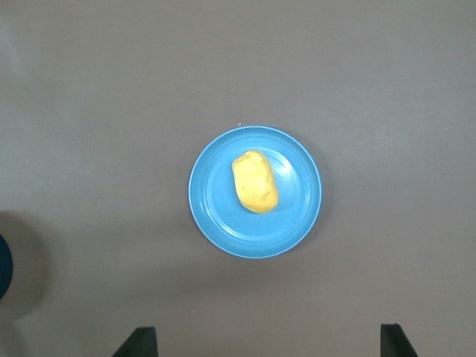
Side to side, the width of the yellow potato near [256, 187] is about 5.8 cm.
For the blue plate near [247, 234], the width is 19.7 cm.
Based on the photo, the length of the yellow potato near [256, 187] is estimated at 9.1 cm.
